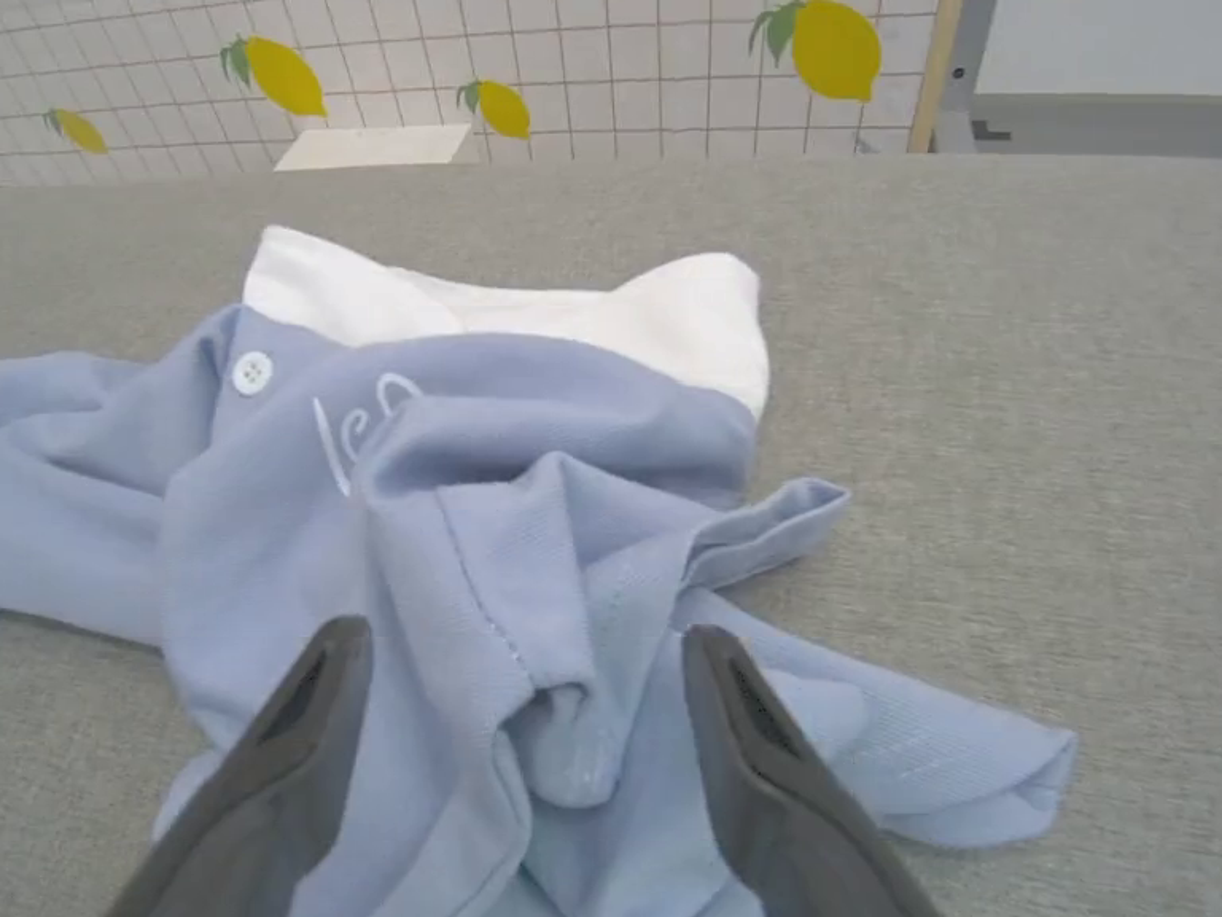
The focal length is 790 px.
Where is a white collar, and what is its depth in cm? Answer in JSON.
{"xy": [677, 320], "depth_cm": 25.0}
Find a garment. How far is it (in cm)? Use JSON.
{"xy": [414, 451], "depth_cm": 17.2}
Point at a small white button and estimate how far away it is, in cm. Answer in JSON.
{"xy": [252, 371], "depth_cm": 22.2}
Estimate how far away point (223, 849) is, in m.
0.070
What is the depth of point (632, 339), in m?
0.253
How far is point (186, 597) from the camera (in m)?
0.190
